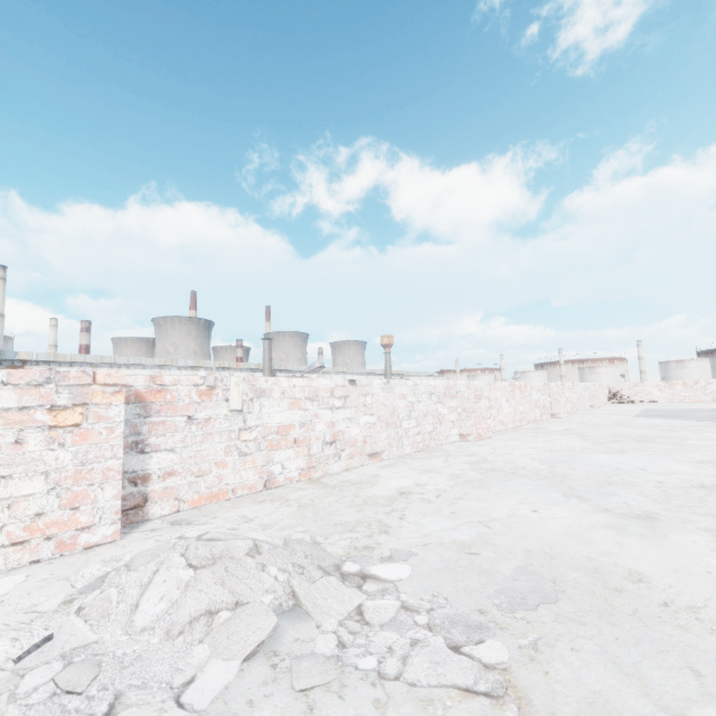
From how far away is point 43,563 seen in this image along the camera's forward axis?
148 centimetres

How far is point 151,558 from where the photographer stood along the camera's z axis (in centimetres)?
118

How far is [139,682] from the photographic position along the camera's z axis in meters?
0.81

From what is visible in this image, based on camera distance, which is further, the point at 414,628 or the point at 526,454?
the point at 526,454

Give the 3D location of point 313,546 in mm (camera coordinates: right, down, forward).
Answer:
(-159, 680, 1291)

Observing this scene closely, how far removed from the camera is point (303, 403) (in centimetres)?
285

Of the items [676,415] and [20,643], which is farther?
[676,415]

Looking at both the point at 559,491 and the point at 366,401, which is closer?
the point at 559,491

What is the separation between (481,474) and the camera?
109 inches

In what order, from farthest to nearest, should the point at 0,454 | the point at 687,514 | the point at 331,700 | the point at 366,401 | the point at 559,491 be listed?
the point at 366,401
the point at 559,491
the point at 687,514
the point at 0,454
the point at 331,700

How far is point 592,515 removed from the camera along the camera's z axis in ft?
5.91

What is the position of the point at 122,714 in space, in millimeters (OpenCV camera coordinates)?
(-487, 737, 741)

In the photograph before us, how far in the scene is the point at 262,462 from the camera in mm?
2521

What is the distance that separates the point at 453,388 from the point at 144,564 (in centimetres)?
408

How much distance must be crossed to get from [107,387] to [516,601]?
1.89m

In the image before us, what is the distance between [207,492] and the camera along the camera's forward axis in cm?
222

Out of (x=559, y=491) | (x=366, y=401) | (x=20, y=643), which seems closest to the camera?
(x=20, y=643)

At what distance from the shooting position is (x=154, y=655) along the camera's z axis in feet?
2.94

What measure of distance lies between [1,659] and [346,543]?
3.53 ft

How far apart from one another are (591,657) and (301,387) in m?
2.28

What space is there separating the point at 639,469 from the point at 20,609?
3.63 meters

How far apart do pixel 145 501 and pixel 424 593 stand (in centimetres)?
160

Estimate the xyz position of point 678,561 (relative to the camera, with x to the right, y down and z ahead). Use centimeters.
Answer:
(116, 74, 130)
